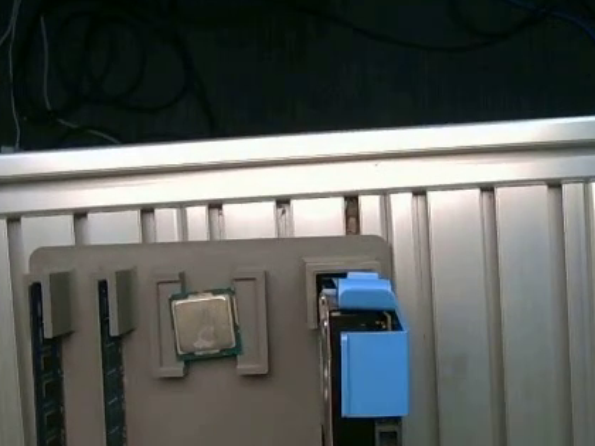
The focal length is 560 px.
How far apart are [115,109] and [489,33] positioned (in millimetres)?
782

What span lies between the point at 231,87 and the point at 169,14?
195 millimetres

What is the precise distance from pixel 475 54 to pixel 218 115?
0.539 meters

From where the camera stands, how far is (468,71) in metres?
1.150

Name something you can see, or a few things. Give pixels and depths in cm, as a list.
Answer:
- disk [373,375]: 16.6 cm

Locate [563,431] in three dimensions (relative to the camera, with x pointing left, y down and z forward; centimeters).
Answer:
(-15.8, 12.4, 31.5)

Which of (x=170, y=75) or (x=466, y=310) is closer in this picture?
(x=466, y=310)

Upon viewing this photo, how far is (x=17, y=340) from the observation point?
1.098 ft

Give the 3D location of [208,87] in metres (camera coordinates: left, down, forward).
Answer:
(0.179, -0.275, 1.174)

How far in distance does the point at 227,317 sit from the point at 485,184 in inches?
6.57

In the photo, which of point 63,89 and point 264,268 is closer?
point 264,268

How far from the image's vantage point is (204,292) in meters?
0.311

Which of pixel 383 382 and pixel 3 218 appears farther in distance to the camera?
pixel 3 218

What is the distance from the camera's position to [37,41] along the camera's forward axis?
1207 mm

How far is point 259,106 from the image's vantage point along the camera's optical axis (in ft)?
3.827

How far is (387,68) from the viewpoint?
3.794ft

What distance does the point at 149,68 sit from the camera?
118.5 cm

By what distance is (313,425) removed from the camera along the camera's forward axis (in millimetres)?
316
